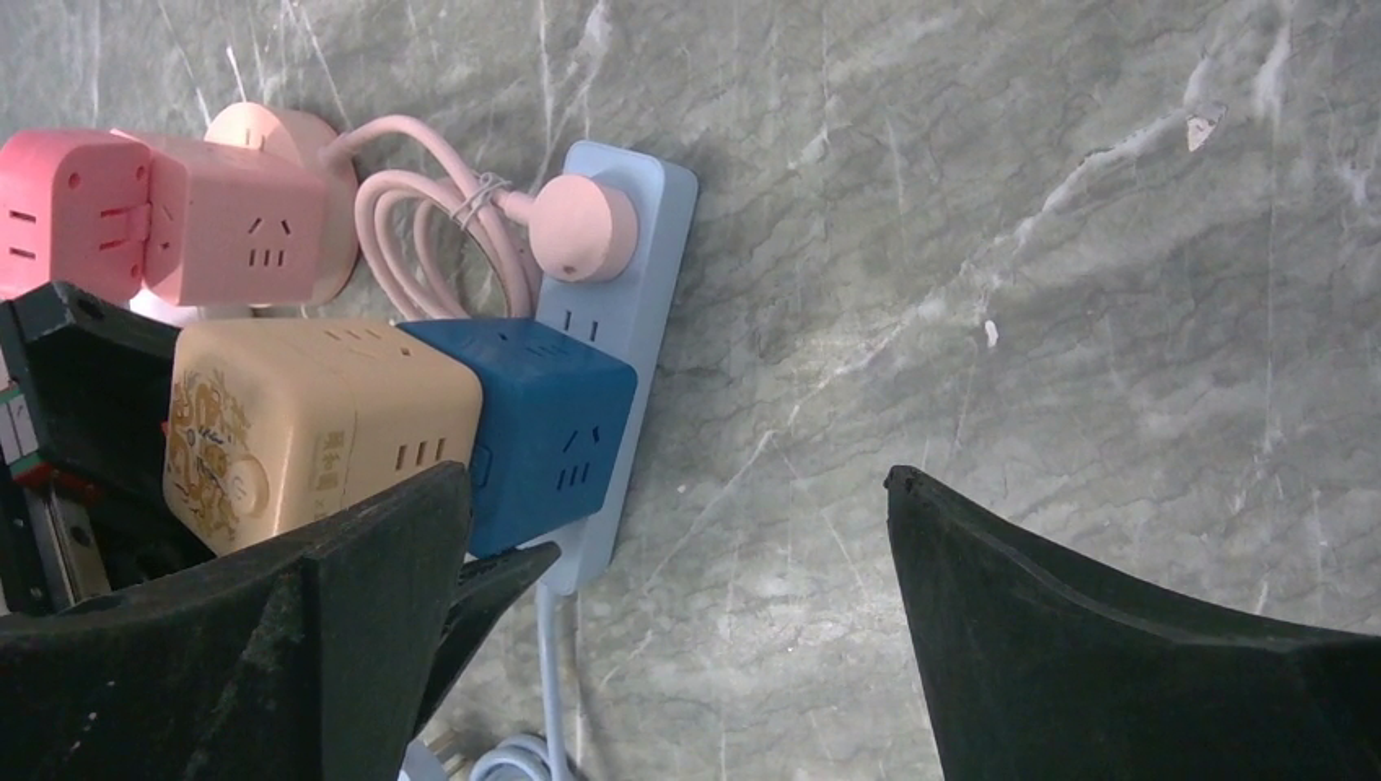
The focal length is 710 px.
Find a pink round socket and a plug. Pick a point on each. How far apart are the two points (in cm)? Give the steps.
Pink round socket: at (582, 223), depth ≈ 23.4 cm
Plug: at (559, 389), depth ≈ 21.7 cm
Offset across the image ≈ 5.5 cm
Depth offset = 23.4 - 21.7 = 1.7 cm
Straight-line distance = √(offset across the image² + depth offset²) = √(5.5² + 1.7²) = 5.8 cm
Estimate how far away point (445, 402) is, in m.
0.191
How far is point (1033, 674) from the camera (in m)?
0.081
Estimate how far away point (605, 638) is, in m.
0.312
